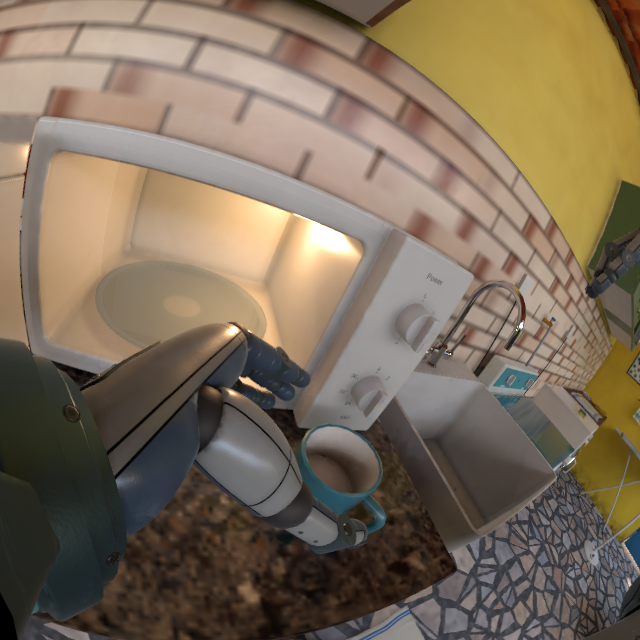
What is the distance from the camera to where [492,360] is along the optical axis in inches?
39.75

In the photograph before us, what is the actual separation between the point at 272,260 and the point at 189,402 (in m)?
0.500

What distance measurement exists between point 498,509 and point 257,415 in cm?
108.2

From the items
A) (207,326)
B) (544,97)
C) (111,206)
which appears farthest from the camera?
(544,97)

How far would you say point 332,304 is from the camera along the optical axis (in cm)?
29.7

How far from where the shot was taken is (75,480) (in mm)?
29

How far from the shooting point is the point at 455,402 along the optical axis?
0.949 meters

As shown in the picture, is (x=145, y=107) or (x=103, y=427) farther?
(x=145, y=107)

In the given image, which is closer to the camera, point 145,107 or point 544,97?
point 145,107

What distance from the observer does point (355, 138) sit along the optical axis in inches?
19.89

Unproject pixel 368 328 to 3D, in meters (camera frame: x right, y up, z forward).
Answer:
(0.047, -0.008, 0.272)

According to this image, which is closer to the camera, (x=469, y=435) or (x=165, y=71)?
(x=165, y=71)

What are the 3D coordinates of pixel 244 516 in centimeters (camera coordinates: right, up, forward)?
(-7.2, -18.6, 21.5)

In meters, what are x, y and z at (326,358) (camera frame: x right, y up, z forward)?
(0.007, -0.042, 0.306)

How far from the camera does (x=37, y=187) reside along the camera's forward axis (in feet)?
0.438

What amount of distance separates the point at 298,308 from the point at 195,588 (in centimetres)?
34.3

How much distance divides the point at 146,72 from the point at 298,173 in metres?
0.394

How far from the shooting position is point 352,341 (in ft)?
0.903

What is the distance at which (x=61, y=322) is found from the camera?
235mm

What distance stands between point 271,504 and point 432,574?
302 millimetres

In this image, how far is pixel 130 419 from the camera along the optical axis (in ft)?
0.163

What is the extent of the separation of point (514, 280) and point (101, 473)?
115.2cm

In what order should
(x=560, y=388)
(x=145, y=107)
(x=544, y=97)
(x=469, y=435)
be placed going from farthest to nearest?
(x=560, y=388) → (x=469, y=435) → (x=544, y=97) → (x=145, y=107)
